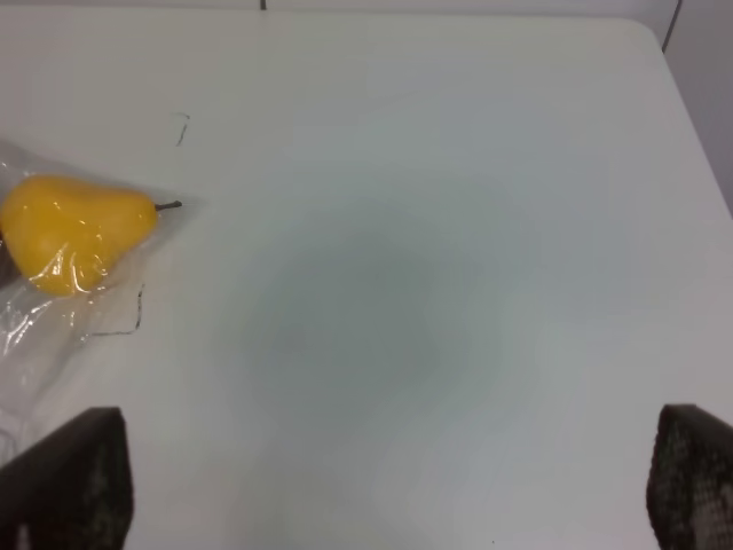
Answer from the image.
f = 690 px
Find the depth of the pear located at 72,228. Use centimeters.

43.0 centimeters

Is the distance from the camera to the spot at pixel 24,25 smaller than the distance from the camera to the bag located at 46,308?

no

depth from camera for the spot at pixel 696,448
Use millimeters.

104 millimeters

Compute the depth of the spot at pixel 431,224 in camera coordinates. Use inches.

20.1 inches

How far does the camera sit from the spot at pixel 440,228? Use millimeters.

507 millimeters

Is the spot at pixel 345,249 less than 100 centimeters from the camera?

yes

